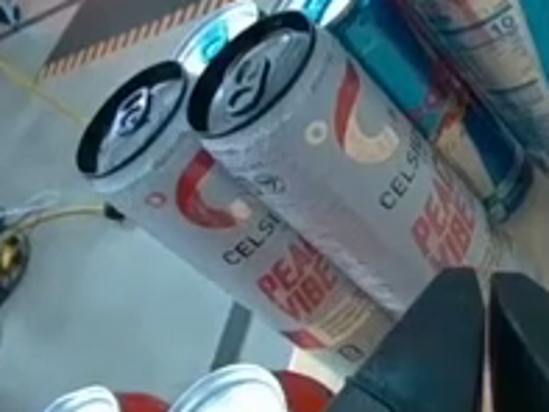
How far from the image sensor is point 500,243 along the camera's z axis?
0.350 metres

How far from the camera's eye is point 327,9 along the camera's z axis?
34.3cm

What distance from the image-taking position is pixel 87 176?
34.3 centimetres

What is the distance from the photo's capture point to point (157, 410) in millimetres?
302

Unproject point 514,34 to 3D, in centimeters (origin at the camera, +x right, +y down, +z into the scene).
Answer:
(8.6, -6.1, 31.2)

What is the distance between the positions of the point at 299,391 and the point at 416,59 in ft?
0.511

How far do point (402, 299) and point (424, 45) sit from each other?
0.102 m

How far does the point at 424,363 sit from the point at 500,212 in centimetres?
33.2

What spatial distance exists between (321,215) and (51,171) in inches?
114.65

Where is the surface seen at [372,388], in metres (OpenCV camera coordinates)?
(0.008, 0.015, 0.073)

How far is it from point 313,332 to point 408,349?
0.304m

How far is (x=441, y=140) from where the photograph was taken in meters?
0.372

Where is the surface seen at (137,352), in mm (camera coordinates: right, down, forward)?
(-309, 339, 2202)

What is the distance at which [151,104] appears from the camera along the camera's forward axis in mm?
341

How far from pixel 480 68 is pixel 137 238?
7.333ft

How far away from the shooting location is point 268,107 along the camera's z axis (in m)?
0.285

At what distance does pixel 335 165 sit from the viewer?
29.4 centimetres

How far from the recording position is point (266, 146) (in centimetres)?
28.8
